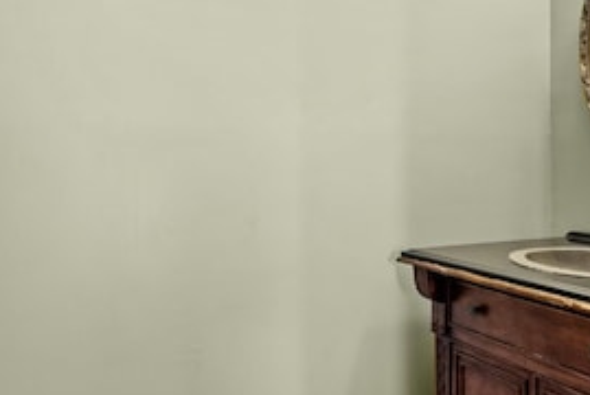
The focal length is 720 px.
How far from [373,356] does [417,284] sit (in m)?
0.28

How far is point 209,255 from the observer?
5.76 feet

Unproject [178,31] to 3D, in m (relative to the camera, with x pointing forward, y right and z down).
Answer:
(1.70, -0.27, -0.39)

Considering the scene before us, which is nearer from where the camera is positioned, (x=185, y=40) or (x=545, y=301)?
(x=545, y=301)

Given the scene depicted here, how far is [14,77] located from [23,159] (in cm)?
17

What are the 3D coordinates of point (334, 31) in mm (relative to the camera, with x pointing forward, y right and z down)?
(1863, 107, -433)

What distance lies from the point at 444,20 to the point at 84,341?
126 centimetres

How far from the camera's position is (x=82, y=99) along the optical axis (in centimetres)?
163

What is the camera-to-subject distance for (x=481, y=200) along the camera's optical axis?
6.75 ft

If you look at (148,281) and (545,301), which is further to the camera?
(148,281)

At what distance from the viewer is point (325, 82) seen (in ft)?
6.09

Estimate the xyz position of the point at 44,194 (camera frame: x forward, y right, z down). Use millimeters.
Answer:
(1613, -534, -8)

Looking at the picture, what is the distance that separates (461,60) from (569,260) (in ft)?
2.10

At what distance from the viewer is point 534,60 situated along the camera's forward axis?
212cm

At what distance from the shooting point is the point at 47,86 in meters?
1.60

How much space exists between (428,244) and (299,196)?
0.42 meters

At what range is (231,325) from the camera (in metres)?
1.78

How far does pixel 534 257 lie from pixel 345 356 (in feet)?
1.83

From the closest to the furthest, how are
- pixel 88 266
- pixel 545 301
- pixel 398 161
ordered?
pixel 545 301, pixel 88 266, pixel 398 161

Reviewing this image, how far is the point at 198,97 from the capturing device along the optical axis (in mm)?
1726

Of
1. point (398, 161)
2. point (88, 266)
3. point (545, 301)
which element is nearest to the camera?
point (545, 301)

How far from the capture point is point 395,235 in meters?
1.96
